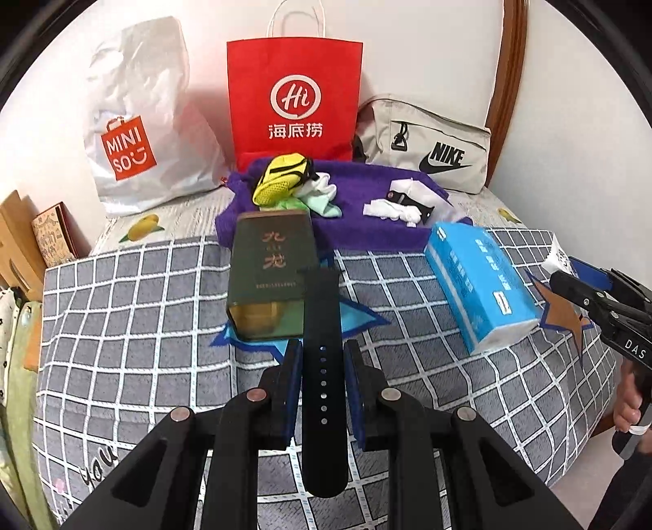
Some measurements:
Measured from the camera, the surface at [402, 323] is 247 millimeters away.
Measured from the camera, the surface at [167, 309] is 232 millimeters away.
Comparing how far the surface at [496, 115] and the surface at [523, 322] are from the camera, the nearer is the surface at [523, 322].
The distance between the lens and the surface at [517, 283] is 217 millimeters.
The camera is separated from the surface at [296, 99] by 339 millimeters.
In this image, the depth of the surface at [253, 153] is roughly 406 millimeters.
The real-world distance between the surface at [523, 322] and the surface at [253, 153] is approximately 481 millimeters.
